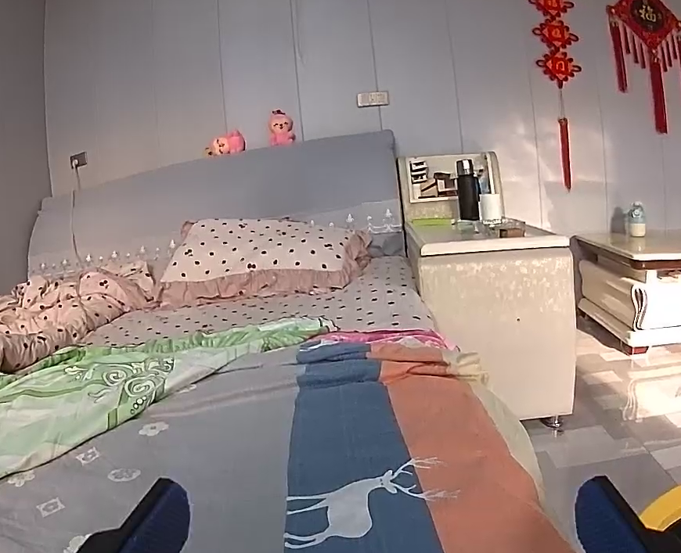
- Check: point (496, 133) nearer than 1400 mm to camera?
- nope
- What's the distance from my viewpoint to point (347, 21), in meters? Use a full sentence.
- Point (347, 21) appears at a camera distance of 2.282 m.
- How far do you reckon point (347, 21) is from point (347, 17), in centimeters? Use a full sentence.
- The distance separating point (347, 21) and point (347, 17) is roughly 2.4 cm.
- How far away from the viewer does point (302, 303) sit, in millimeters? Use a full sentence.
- Point (302, 303) lies at roughly 1576 mm from the camera.
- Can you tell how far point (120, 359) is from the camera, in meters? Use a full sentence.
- The camera sees point (120, 359) at a depth of 0.939 m.
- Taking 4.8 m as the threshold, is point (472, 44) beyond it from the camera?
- nope
